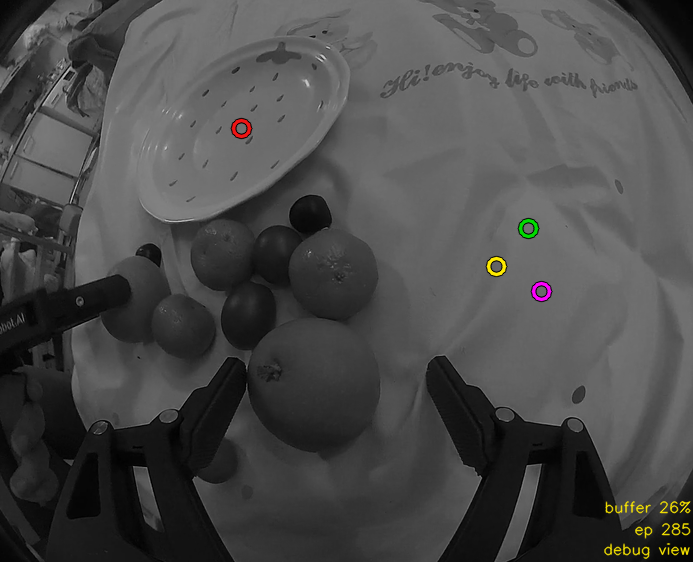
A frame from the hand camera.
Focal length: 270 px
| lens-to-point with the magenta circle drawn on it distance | 109 millimeters |
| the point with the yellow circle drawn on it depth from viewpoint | 118 millimeters |
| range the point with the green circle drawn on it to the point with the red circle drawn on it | 218 millimeters |
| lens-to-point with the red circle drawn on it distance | 188 millimeters |
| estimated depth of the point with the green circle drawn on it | 119 millimeters |
